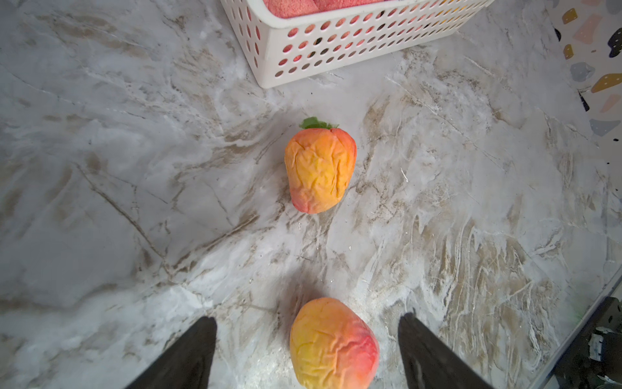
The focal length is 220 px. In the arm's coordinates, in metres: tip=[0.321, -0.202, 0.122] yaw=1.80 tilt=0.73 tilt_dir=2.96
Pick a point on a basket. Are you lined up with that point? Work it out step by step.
Basket: pixel (292, 49)
Going straight down, the gripper lands at: (266, 285)
Offset right in the image ~ 0.004 m
Offset up in the image ~ 0.177 m
Image right, in the arm's axes = (cos(yaw), sin(yaw)) = (cos(1.80), sin(1.80)) = (-0.227, 0.974)
Image up, in the arm's axes = (-sin(yaw), cos(yaw)) = (-0.974, -0.227)
Move = offset right * image right + offset up * image up = 0.004 * (-0.227, 0.974) + 0.177 * (-0.974, -0.227) = (-0.173, -0.036) m
Target = tip + move = (0.321, -0.202) + (-0.173, -0.036) = (0.148, -0.238) m
Distance to move = sqrt((-0.173)**2 + (-0.036)**2) = 0.177 m
Lined up (within 0.02 m)? 0.177 >= 0.02, so no
